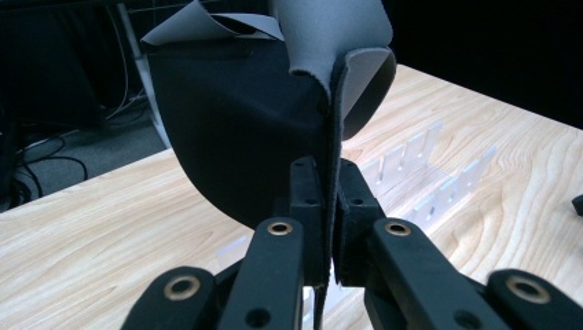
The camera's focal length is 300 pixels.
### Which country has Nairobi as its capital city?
Nairobi is the capital city of Kenya.

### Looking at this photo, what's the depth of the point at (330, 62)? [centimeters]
The depth is 7.9 cm.

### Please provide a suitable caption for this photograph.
A robotic gripper holds a piece of flexible grey and black material above a wooden table.

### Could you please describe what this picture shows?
The picture shows a black two-fingered gripper pinching a folded sheet of soft black and grey material over a light wood-grain tabletop, with a clear slotted plastic piece behind it and dark cables on the floor to the left.

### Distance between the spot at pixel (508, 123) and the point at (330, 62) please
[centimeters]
51.0 cm or so.

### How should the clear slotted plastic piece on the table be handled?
Gently, without bending its slotted edges.

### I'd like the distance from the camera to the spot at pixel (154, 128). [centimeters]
That's 163.9 cm.

